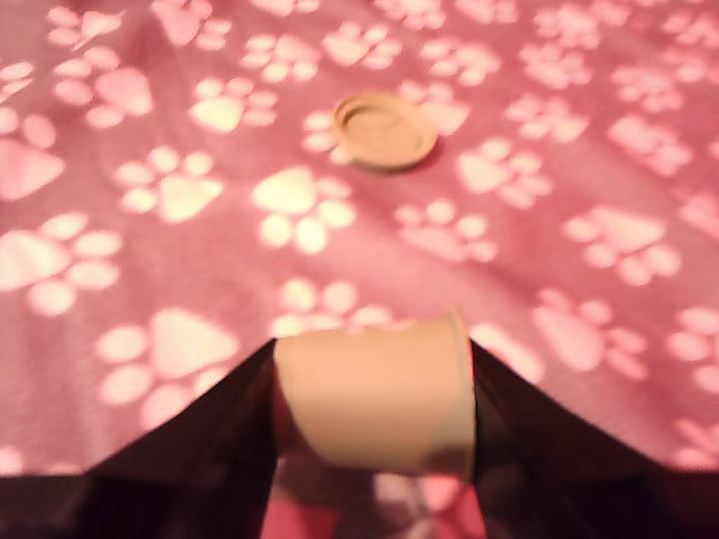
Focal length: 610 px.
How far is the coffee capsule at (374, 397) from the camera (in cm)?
11.4
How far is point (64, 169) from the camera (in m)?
0.185
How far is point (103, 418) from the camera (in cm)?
13.6
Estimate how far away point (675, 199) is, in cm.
21.6
